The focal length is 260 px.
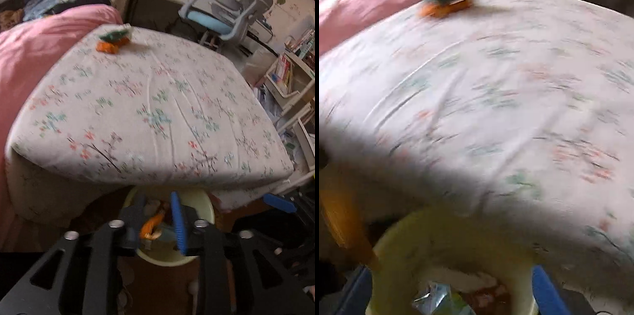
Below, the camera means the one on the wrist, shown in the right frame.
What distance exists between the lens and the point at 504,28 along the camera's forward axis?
292 mm

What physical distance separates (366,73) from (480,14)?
20.1 centimetres

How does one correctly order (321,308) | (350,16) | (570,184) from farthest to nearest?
1. (350,16)
2. (570,184)
3. (321,308)

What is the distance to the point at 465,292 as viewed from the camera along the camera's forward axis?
40.9 cm

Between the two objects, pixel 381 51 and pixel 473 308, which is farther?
pixel 473 308

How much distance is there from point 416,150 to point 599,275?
14.6cm

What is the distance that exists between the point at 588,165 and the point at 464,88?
11.0 centimetres

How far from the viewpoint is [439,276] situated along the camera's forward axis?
0.43 metres

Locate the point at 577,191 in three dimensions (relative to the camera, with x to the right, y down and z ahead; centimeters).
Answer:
(5.5, 1.6, 13.1)

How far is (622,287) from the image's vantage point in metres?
0.14

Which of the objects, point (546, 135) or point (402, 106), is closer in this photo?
point (546, 135)

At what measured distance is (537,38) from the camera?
271 millimetres

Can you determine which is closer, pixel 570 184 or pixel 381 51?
pixel 570 184

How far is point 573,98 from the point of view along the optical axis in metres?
0.19

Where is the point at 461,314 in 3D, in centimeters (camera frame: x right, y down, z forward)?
(-2.1, 25.1, 36.0)

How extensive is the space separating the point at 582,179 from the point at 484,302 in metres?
0.35

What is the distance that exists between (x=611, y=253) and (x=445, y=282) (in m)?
0.37

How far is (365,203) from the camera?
0.38 metres

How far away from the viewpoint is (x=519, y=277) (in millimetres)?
380

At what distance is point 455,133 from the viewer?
16.3 centimetres

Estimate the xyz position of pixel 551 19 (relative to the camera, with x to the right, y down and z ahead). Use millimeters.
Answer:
(109, -203, 323)

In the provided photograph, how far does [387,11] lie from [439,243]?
41.7 cm

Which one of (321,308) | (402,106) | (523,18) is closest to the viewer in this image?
(321,308)
